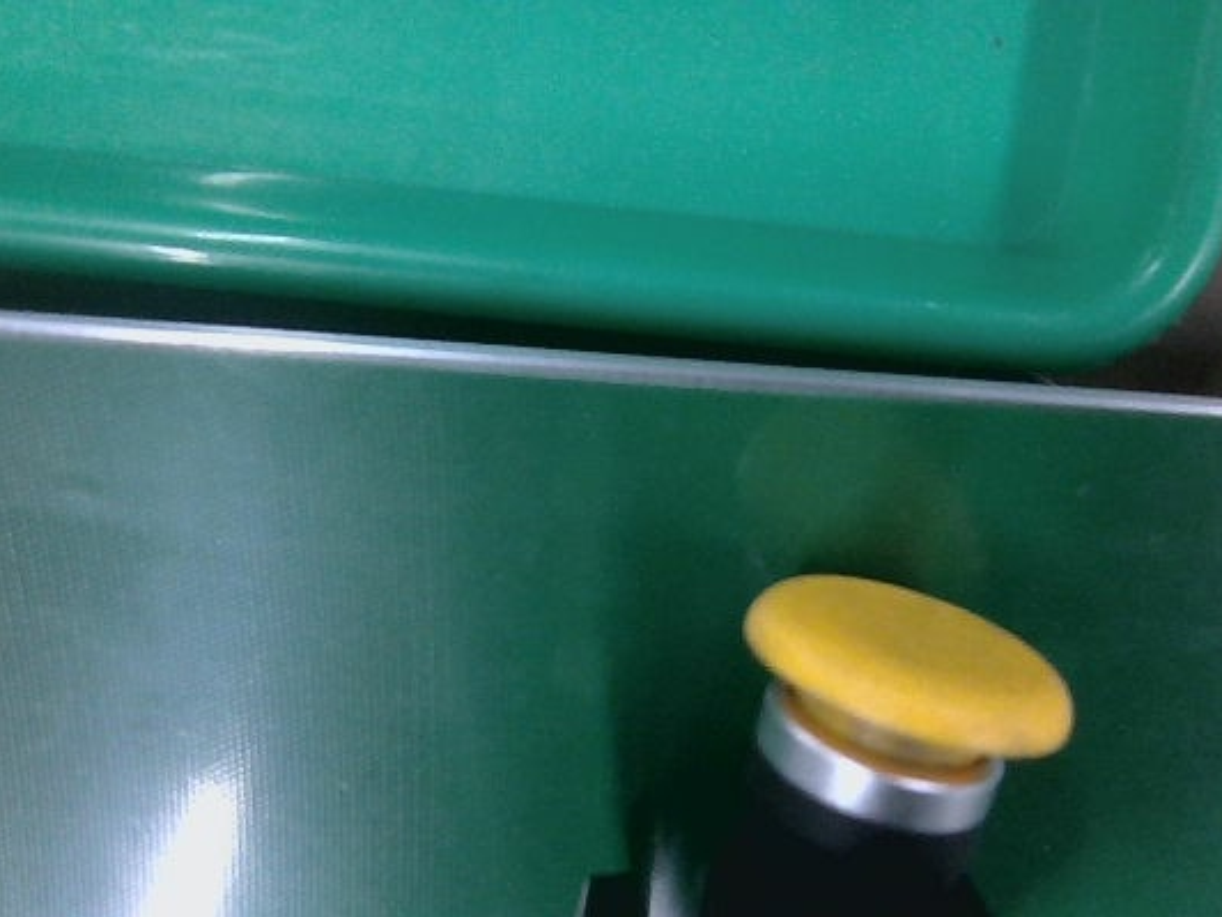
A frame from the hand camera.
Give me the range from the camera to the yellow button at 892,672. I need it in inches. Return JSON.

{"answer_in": 4.7}

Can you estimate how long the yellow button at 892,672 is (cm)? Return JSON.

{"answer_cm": 4.0}

